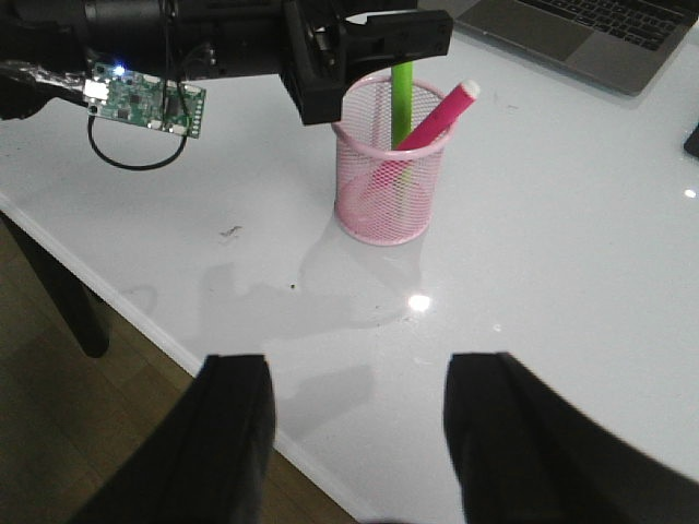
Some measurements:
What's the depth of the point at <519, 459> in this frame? 8.2 centimeters
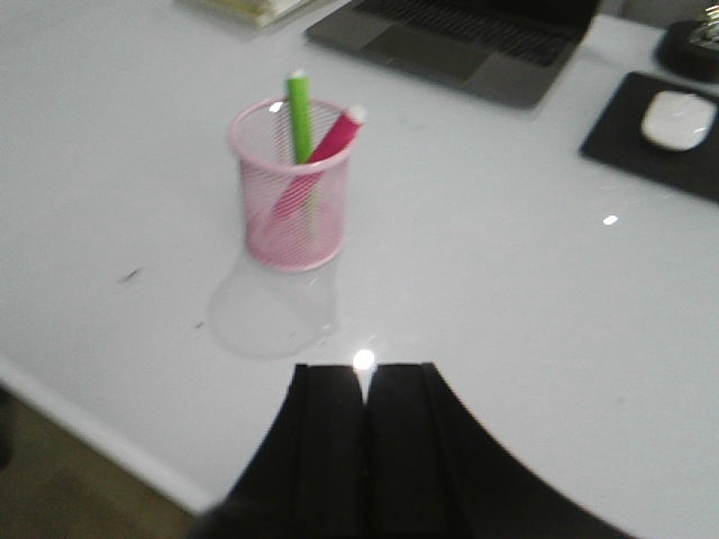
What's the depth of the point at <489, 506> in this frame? 7.2 centimeters
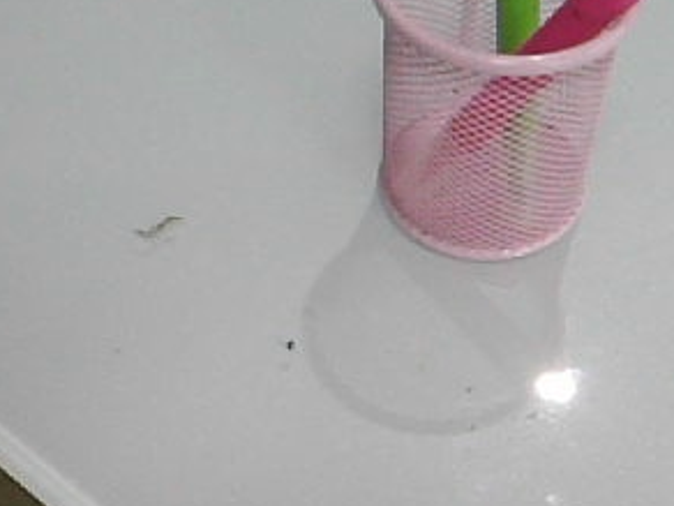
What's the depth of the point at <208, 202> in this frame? 44.7 centimeters
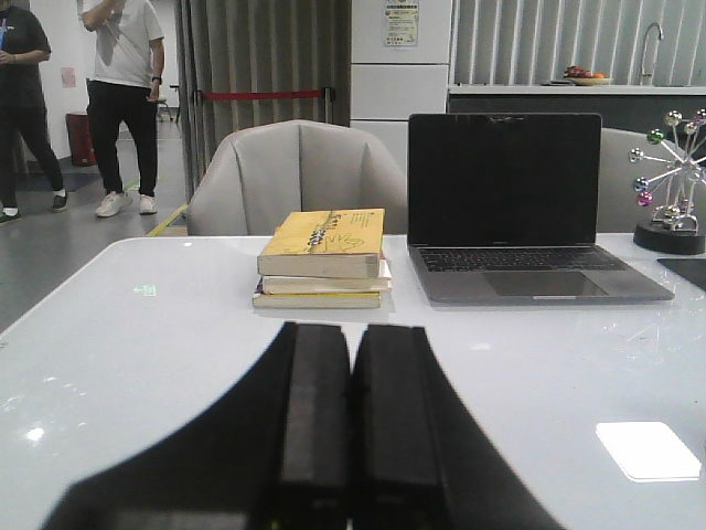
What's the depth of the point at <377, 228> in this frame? 72.7 centimeters
